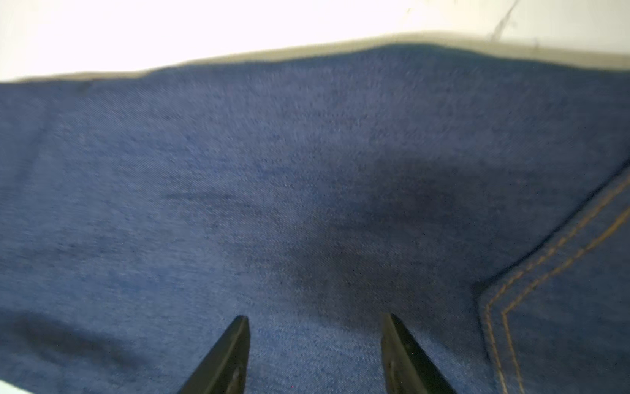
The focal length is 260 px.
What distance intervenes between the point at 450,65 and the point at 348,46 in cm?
5.2

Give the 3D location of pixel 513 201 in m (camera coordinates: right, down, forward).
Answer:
(0.089, 0.002, 0.115)

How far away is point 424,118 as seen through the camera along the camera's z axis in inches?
4.91

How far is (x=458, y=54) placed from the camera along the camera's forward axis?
123 millimetres

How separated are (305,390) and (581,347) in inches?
4.91

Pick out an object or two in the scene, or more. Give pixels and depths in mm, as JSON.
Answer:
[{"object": "trousers", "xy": [257, 180], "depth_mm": 138}]

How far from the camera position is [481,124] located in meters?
0.120

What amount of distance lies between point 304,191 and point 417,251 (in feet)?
0.203

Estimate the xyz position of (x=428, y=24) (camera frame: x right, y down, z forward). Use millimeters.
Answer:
(57, -82, 126)

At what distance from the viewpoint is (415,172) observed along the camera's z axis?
0.410ft

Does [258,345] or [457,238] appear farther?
[258,345]

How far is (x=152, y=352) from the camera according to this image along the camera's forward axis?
0.154m

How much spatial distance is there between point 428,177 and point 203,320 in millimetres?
141

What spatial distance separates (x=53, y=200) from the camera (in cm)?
16.8

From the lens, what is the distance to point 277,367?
0.467 feet

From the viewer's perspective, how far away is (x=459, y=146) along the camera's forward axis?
0.400 feet

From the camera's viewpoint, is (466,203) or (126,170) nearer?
(466,203)

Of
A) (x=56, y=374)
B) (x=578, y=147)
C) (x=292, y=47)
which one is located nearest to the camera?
(x=578, y=147)
